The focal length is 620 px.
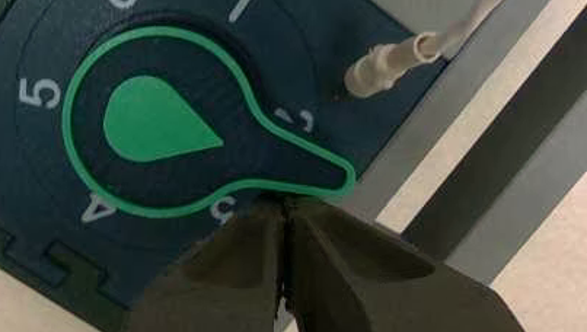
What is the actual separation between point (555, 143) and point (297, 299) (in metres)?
0.080

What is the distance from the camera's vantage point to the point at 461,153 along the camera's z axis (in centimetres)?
25.0

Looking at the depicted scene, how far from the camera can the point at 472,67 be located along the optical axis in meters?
0.153

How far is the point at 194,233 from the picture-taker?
0.514 feet

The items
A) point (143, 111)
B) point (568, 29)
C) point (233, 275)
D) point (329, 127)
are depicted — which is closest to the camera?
point (233, 275)

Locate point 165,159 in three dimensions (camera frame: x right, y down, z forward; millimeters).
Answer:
(-27, -2, 130)

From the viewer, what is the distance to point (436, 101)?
0.508ft

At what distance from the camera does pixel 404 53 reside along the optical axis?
4.42 inches

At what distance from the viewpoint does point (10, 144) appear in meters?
0.145

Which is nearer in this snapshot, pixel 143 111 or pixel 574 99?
pixel 143 111

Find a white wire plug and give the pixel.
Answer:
[380,66]

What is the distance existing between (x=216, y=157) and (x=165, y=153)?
1.1cm

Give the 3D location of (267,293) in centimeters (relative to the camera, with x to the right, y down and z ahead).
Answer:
(-0.4, 1.7, 8.8)

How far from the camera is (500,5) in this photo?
0.149 meters

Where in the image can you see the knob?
[162,125]

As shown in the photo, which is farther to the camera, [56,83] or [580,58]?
[580,58]

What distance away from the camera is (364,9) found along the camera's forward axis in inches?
5.75

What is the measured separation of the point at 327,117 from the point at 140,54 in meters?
0.050
